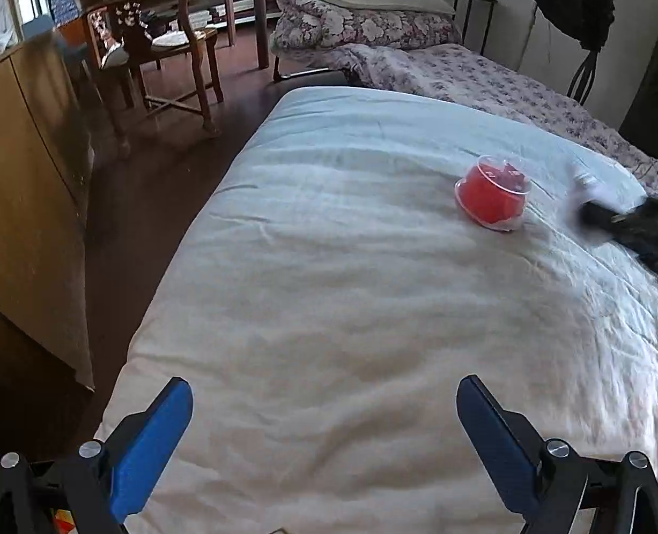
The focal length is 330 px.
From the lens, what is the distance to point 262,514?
0.094 meters

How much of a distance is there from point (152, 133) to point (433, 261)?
152.3cm

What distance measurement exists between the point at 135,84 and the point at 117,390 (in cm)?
199.4

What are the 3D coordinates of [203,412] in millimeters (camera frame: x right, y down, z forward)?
(-52, 60, 120)

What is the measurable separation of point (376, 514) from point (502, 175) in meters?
0.206

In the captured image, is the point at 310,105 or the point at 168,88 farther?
the point at 168,88

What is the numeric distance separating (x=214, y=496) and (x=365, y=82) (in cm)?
112.2

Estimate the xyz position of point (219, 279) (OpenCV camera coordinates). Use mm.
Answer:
(-58, 6, 168)

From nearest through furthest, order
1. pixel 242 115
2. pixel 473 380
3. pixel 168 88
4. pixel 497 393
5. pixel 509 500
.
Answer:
pixel 509 500 < pixel 473 380 < pixel 497 393 < pixel 242 115 < pixel 168 88

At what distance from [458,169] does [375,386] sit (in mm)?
184

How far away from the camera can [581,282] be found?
0.575 feet

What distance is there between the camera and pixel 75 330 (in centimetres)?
60.1

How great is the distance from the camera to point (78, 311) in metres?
0.657

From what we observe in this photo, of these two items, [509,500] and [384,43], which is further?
[384,43]

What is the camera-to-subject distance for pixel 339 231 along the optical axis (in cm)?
19.1

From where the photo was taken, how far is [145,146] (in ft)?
3.936

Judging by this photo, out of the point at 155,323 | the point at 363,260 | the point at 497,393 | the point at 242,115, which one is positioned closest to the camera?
the point at 497,393

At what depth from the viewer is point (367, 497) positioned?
10.2 centimetres

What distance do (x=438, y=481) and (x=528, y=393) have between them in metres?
0.063

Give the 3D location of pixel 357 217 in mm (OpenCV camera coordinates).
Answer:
(18, -30, 199)

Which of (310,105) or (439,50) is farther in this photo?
(439,50)

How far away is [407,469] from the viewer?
11.0 cm

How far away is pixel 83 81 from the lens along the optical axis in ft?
4.968
